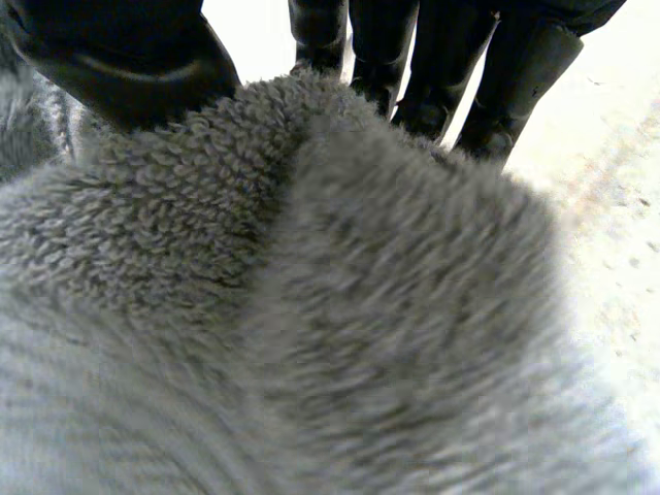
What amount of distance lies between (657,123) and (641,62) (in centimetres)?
9.1

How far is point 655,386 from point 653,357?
0.035 meters

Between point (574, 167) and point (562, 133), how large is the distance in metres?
0.056

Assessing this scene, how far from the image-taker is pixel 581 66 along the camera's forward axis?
23.44 inches

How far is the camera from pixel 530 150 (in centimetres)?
62.7

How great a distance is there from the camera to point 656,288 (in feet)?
1.675

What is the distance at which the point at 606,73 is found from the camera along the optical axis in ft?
1.884

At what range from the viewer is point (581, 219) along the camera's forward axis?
573mm

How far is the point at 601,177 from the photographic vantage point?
0.563 m

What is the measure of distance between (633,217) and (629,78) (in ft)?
0.637

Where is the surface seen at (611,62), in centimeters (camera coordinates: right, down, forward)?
(40.5, -25.9, 57.2)

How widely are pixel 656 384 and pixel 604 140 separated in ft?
1.072

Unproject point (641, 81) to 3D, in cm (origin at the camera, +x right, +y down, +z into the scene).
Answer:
(42.9, -22.0, 54.7)

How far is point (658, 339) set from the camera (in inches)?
19.83

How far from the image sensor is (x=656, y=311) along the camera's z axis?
508mm

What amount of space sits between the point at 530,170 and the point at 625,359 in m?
0.291

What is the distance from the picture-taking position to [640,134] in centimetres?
54.0

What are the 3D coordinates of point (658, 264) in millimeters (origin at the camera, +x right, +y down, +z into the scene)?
(423, 26, 512)
